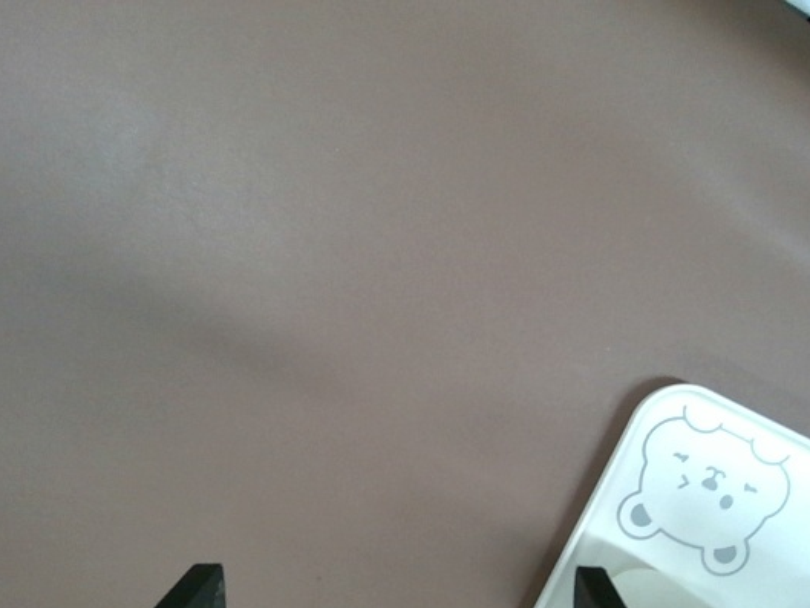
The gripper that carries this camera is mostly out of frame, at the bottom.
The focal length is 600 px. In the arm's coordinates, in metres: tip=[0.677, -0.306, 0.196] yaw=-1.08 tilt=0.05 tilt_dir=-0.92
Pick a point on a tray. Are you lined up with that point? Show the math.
Tray: at (729, 524)
Going straight down, the gripper lands at: (402, 449)
Error right in the picture ≈ 0.207 m
Error up in the picture ≈ -0.055 m
Picture right, in the arm's axes = (cos(yaw), sin(yaw)) = (cos(-1.08), sin(-1.08)) = (0.471, -0.882)
Picture up, in the arm's axes = (-sin(yaw), cos(yaw)) = (0.882, 0.471)
Move = error right × picture right + error up × picture up = 0.207 × (0.471, -0.882) + (-0.055) × (0.882, 0.471) = (0.049, -0.208) m
New position = tip + move = (0.677, -0.306) + (0.049, -0.208) = (0.726, -0.514) m
Distance to move = √(0.049² + (-0.208)²) = 0.214 m
Lined up (within 0.02 m)? 0.214 ≥ 0.02, so no
